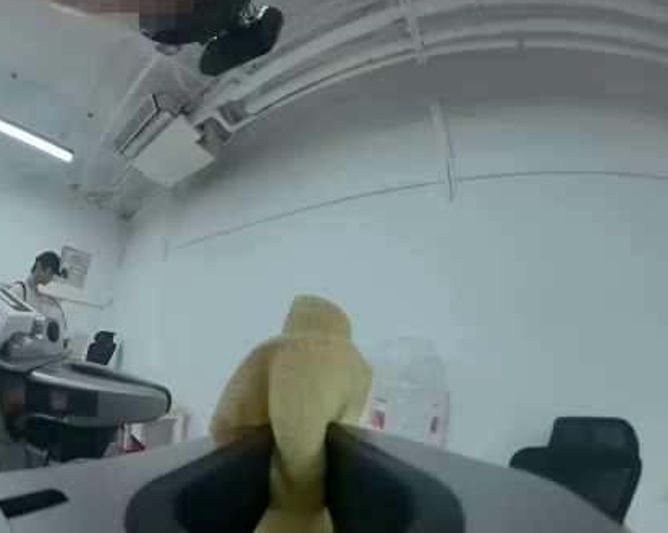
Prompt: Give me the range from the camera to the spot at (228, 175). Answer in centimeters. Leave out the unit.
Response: 197.6

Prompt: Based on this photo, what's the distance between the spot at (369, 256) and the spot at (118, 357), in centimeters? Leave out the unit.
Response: 315.3

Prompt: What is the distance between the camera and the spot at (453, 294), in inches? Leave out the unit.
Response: 37.5

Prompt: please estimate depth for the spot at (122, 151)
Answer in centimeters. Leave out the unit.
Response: 167.0

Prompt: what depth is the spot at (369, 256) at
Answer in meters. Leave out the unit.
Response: 1.175

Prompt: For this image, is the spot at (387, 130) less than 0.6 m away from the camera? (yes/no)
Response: no

